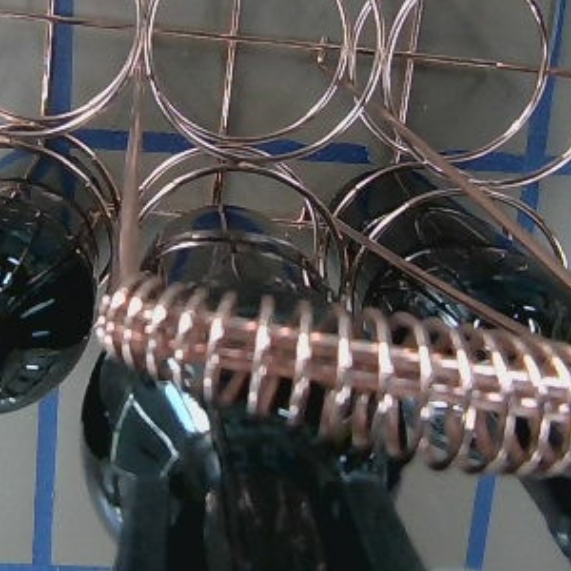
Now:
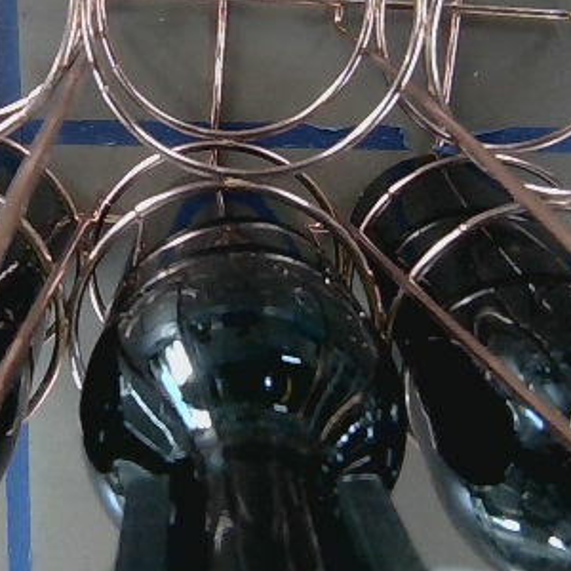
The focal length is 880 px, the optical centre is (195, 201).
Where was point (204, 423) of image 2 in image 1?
moved
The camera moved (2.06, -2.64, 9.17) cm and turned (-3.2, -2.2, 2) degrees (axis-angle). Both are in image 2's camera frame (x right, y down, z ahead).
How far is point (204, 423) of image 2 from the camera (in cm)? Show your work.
In image 1: it moved, so can't triangulate
Depth ≈ 17.3 cm
